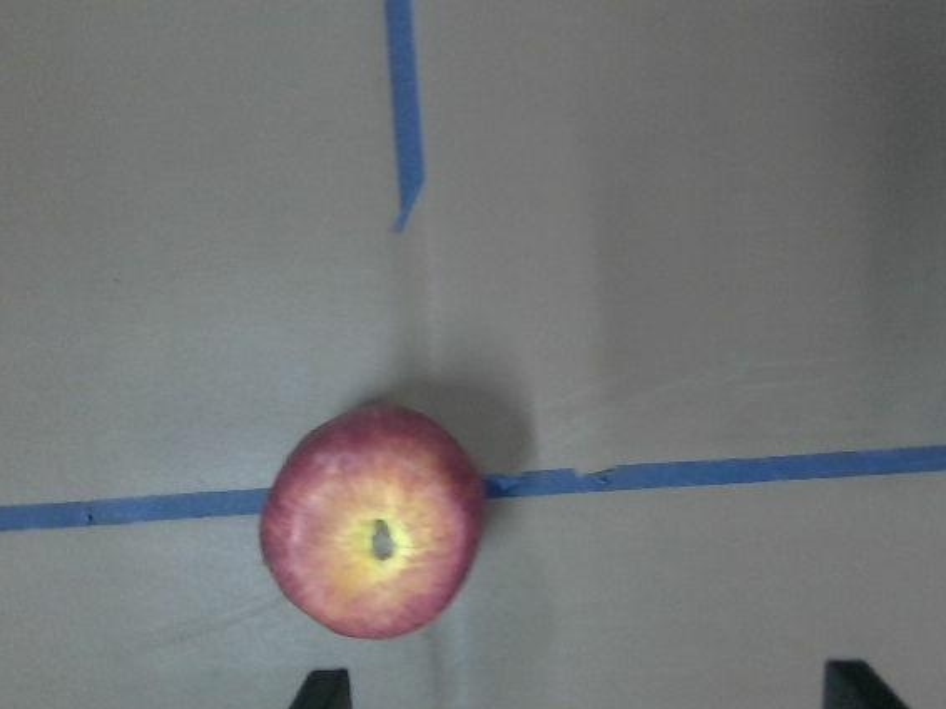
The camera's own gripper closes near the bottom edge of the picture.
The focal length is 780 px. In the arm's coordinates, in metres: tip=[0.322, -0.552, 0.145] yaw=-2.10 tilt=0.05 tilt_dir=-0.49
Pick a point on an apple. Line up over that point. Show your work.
Apple: pixel (375, 505)
Going straight down, the gripper lands at: (557, 526)
Gap right in the picture ≈ -0.059 m
Gap up in the picture ≈ 0.021 m
Picture right, in the arm's axes = (cos(yaw), sin(yaw)) = (cos(-2.10), sin(-2.10)) = (-0.505, -0.863)
Picture up, in the arm's axes = (-sin(yaw), cos(yaw)) = (0.863, -0.505)
Move = gap right · picture right + gap up · picture up = -0.059 · (-0.505, -0.863) + 0.021 · (0.863, -0.505) = (0.048, 0.040) m
Goal = tip + move = (0.322, -0.552) + (0.048, 0.040) = (0.370, -0.512) m
Distance to move = √(0.048² + 0.040²) = 0.062 m
Lined up before moving (within 0.02 m)? 0.062 ≥ 0.02, so no
